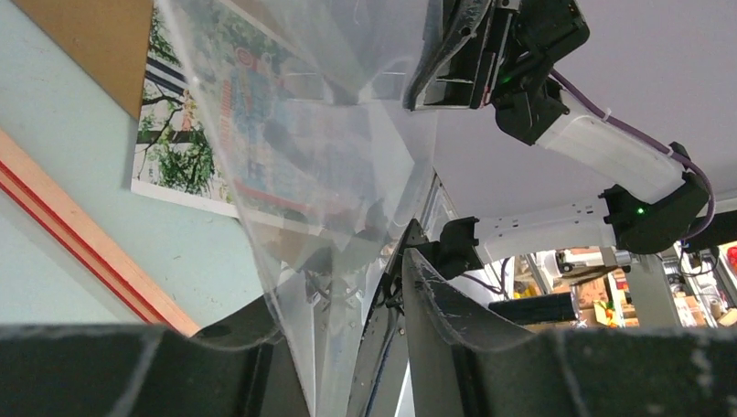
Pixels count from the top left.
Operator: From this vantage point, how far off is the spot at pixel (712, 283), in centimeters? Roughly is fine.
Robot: 331 cm
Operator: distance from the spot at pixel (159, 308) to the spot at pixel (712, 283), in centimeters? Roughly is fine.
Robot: 434 cm
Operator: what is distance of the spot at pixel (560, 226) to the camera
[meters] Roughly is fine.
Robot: 0.57 m
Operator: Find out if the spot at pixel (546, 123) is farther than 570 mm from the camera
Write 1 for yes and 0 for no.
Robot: 0
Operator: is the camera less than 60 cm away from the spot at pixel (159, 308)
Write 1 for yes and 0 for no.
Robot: 1
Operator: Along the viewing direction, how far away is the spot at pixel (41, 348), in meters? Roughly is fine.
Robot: 0.03 m
